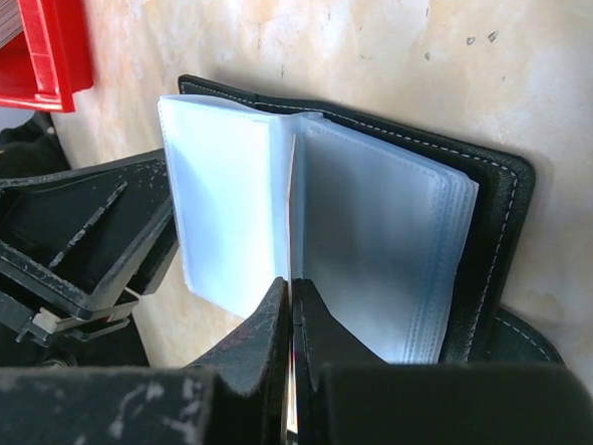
What's the depth to the point at <368, 231>? Use cm. No need to be exact.
about 14 centimetres
Find which of the point at <269, 18> and the point at <140, 67> lies farther from the camera.
the point at <140, 67>
What distance separates the point at <262, 28> from the camera? Use cm. No need to be exact.
about 17 centimetres
Give the depth of the point at <326, 211> relative to the camera. Use cm. No need to be exact.
about 15 centimetres
From where the camera sits, does the point at <202, 77> lie nearer than the point at <294, 224>?
no
Find the distance between the point at <368, 231> and the point at <294, 224>. Use cm. No need to be exact.
about 3 centimetres
Roughly how far is the point at <202, 77> from the point at <140, 67> in the actual scene? Use cm. No need to be exact.
about 9 centimetres
